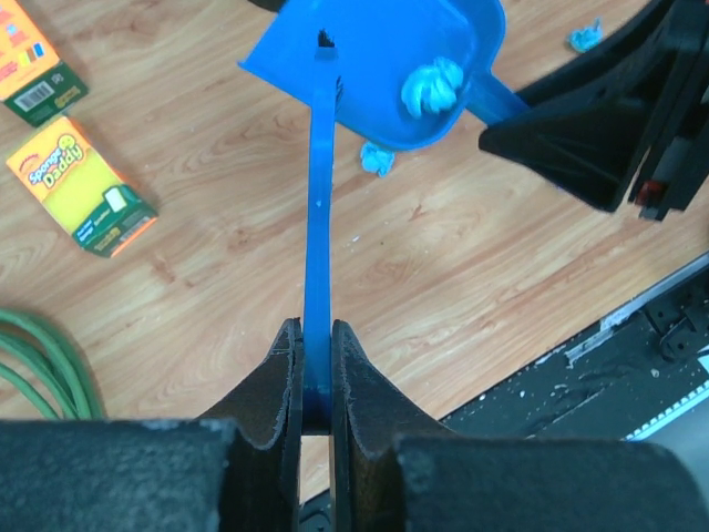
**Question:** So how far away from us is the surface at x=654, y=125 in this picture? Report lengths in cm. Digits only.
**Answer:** 19.6

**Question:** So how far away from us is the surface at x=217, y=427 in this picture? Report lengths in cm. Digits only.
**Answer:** 3.4

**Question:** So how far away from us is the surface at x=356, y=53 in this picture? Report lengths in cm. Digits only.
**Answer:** 25.8

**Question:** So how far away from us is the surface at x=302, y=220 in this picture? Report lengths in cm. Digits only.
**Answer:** 52.4

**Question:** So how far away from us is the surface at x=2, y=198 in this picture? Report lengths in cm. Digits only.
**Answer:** 49.1

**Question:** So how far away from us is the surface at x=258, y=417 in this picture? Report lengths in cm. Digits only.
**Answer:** 7.4

